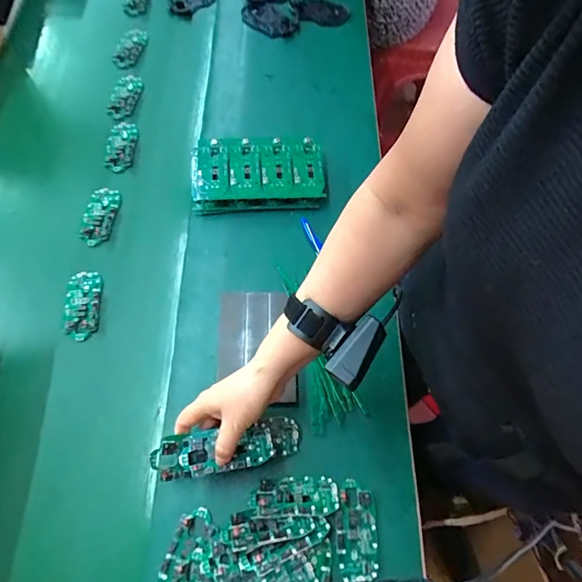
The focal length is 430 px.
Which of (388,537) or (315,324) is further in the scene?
(388,537)

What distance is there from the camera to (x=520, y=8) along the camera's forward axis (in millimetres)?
197

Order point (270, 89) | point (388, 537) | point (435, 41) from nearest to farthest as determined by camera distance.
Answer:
point (388, 537), point (270, 89), point (435, 41)

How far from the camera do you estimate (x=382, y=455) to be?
0.520 metres

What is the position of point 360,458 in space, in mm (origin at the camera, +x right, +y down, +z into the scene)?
(85, 202, 518)

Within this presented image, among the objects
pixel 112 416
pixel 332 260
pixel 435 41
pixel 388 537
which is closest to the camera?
pixel 332 260

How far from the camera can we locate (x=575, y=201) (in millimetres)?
193

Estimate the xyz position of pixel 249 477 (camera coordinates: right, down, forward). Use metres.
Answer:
(-0.048, 0.219, 0.501)

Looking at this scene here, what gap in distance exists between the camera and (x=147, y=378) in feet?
1.863

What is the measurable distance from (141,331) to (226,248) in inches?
6.73

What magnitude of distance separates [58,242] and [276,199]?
1.445ft

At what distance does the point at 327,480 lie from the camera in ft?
1.634

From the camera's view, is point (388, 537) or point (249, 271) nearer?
point (388, 537)

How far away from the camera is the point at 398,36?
1.237 meters

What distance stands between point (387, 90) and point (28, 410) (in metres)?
1.328

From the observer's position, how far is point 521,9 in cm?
19.6

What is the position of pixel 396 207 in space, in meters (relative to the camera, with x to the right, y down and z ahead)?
(0.093, -0.074, 0.377)

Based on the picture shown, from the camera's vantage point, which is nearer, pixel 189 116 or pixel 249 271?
pixel 249 271

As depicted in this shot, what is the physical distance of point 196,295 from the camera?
0.607m

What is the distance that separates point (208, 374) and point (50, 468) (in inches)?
8.31

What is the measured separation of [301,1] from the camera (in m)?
0.928

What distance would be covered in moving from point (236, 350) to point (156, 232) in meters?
0.440

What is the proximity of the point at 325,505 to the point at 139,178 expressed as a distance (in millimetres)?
614
